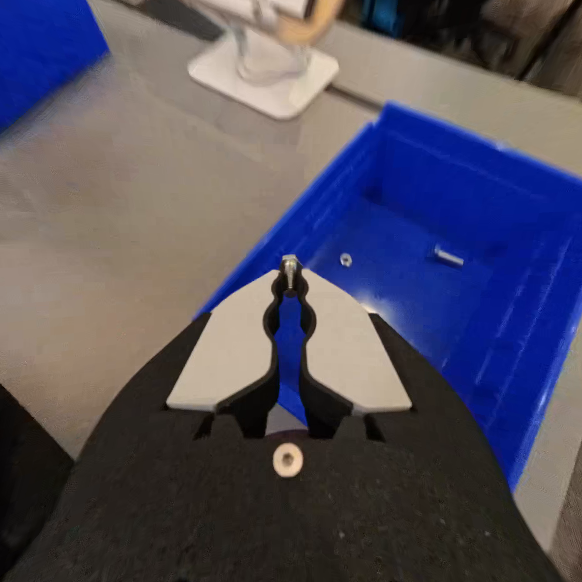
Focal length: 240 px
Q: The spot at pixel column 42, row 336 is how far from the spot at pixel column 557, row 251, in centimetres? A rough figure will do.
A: Around 53 centimetres, point to point.
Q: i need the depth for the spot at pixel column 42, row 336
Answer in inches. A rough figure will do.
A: Around 11 inches.
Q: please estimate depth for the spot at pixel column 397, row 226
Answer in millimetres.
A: Roughly 306 millimetres from the viewpoint.
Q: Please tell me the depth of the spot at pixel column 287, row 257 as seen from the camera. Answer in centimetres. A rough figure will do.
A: Maybe 15 centimetres.
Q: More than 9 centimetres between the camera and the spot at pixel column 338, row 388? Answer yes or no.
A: no
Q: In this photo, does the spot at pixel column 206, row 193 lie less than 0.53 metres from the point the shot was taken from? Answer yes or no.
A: yes
